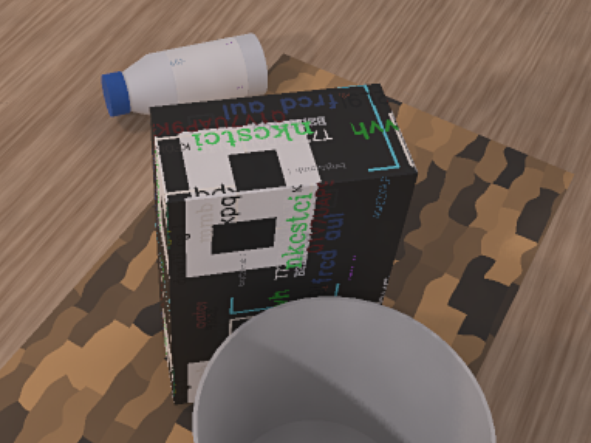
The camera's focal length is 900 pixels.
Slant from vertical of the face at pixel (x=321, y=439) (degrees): 90
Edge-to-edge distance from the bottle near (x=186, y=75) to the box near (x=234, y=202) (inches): 6.1
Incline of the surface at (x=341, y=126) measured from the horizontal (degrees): 0
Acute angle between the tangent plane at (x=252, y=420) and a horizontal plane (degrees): 80
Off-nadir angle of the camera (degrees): 39
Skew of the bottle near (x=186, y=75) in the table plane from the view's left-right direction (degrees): 22
